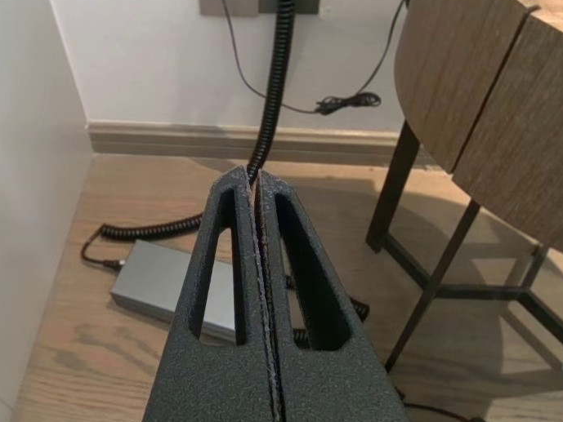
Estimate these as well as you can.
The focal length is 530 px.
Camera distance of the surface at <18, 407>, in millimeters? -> The camera is 712 mm from the surface at <18, 407>.
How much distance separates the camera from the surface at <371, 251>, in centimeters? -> It's about 92.1 cm away.
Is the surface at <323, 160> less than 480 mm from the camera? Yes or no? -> no
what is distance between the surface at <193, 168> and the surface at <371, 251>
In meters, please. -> The distance is about 0.358 m.
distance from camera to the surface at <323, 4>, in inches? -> Estimated at 30.6 in.
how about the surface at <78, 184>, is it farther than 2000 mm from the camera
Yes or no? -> no
